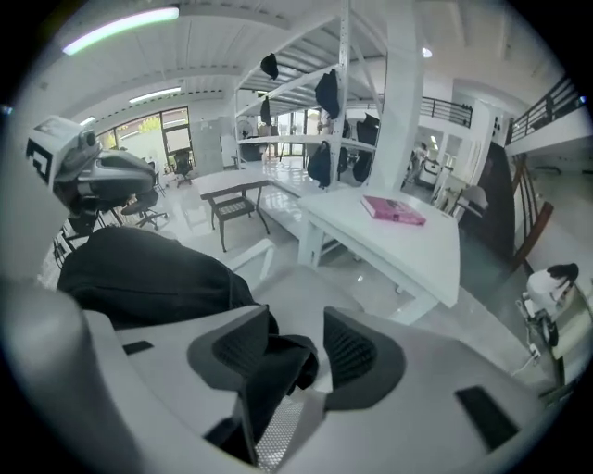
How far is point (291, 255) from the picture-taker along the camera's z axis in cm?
144.2

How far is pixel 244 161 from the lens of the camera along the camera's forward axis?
2123 mm

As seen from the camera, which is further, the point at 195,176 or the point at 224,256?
the point at 195,176

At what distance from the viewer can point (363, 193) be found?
0.697m

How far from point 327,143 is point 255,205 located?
1041 millimetres

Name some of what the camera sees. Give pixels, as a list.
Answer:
- clothing (147, 269)

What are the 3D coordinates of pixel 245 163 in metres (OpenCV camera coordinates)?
(-0.887, -1.215, 2.030)

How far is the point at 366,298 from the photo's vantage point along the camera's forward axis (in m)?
1.081

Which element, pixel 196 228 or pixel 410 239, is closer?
pixel 410 239

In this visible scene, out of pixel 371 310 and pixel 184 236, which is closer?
pixel 371 310

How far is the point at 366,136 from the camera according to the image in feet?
4.361

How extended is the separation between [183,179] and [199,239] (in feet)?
11.510

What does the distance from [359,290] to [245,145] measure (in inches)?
115.17

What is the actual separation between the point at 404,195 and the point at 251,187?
1.235m

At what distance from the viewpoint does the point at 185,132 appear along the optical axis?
3143 millimetres

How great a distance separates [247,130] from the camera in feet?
12.351

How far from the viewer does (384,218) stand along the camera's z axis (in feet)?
1.486

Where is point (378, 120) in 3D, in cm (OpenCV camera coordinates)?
(94.6, -141.0, 124.9)
